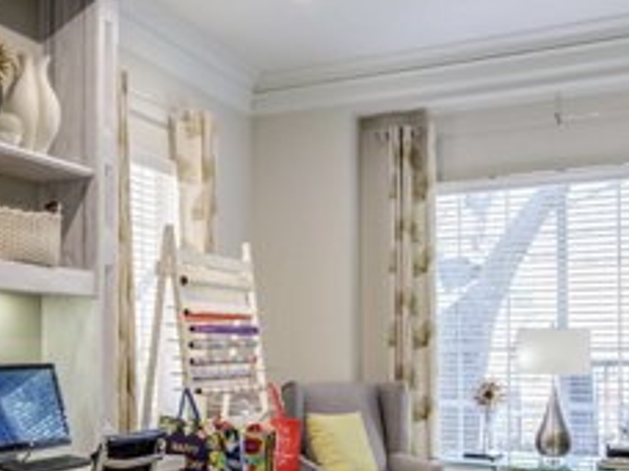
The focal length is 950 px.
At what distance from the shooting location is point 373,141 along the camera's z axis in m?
6.59

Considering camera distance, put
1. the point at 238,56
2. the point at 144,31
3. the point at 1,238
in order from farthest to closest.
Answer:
the point at 238,56
the point at 144,31
the point at 1,238

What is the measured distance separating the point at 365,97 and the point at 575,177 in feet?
4.48

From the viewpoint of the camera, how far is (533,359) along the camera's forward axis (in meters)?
5.54

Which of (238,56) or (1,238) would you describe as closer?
(1,238)

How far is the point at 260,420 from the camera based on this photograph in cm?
496

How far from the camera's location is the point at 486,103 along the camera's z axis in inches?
252

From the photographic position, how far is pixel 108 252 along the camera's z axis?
406 cm

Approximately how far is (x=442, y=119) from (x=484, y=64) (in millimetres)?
490

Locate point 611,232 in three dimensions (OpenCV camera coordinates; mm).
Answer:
(1722, 13, 6163)

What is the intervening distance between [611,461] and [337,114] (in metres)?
2.71

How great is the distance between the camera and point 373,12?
548 cm

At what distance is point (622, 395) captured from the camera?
6.03 m

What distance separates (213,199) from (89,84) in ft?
5.97

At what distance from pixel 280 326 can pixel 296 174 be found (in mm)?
1022

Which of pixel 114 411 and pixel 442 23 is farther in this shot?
pixel 442 23

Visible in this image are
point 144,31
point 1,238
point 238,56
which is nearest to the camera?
point 1,238

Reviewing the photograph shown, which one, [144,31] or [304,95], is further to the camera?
[304,95]

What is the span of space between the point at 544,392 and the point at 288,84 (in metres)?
2.58

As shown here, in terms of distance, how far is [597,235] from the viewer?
619 cm

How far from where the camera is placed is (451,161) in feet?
21.4

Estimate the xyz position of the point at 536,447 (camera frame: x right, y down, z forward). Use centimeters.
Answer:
(125, 124, 569)

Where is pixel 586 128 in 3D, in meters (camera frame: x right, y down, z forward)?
(1.59, -0.62, 6.28)
